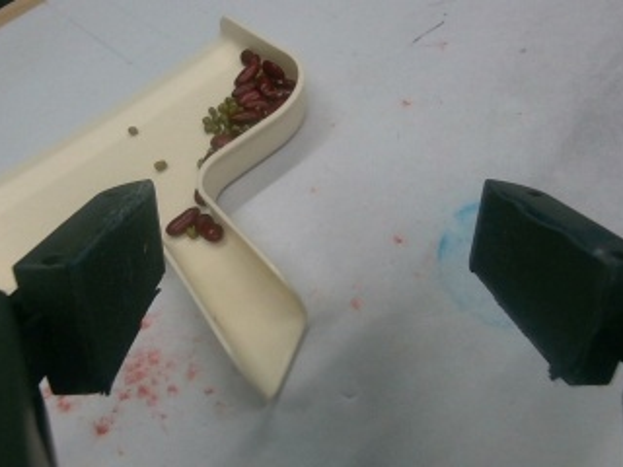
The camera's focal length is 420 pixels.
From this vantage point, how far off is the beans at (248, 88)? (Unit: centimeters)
Somewhere near 20.9 centimeters.
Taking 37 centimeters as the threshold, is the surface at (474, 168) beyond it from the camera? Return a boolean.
false
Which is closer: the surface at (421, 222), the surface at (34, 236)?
It's the surface at (421, 222).
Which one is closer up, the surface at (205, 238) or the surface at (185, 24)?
The surface at (205, 238).
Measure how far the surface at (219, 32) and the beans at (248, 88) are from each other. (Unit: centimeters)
About 7.1 centimeters, straight-line.
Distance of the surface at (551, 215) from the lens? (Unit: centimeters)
8.3 centimeters or so.
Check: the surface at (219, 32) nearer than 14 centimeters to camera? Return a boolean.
false
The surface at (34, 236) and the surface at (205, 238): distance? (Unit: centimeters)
That's roughly 8.7 centimeters.
